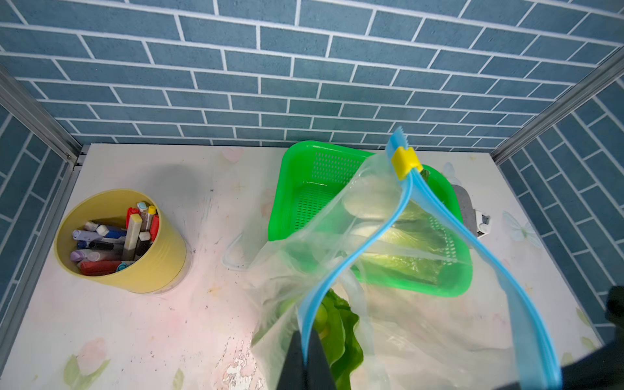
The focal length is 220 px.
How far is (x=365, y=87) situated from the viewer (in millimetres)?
470

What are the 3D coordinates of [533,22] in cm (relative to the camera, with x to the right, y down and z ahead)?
(41.2, -31.6, 39.7)

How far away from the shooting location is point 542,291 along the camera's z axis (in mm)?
519

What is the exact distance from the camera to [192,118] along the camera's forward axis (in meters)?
0.490

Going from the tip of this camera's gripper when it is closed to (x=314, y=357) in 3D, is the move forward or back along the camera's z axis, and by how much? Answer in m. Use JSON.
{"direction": "back", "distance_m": 0.020}

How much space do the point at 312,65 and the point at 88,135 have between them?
1.703 feet

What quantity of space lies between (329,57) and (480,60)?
316mm

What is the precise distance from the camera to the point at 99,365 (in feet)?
1.107

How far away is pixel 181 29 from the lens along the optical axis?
351mm

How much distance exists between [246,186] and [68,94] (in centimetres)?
36.4

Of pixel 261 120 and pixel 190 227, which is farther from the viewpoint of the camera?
pixel 261 120

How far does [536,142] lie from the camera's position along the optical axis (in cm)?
63.2

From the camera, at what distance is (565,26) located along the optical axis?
411mm

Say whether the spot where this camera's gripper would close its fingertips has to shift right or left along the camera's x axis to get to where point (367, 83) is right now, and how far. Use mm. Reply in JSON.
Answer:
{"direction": "right", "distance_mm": 131}

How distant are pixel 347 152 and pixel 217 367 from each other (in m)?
0.441

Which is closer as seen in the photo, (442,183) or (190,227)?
(190,227)

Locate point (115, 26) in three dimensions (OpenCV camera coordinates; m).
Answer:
(-0.292, -0.265, 0.338)

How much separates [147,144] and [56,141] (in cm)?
15.7

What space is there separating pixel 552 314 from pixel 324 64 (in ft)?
2.364

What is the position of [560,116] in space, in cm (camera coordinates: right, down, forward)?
(66.7, -22.7, 57.1)

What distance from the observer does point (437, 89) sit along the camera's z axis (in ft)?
1.621

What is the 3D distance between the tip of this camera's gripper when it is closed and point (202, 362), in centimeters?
36.3

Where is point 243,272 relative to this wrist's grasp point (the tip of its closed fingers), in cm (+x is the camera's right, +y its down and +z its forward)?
(-12.0, 6.6, 33.2)

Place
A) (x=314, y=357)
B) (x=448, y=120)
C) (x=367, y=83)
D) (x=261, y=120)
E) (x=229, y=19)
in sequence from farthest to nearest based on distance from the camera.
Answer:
1. (x=448, y=120)
2. (x=261, y=120)
3. (x=367, y=83)
4. (x=229, y=19)
5. (x=314, y=357)

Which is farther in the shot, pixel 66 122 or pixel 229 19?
pixel 66 122

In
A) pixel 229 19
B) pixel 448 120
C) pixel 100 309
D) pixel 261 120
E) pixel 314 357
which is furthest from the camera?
pixel 448 120

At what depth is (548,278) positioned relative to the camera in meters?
0.537
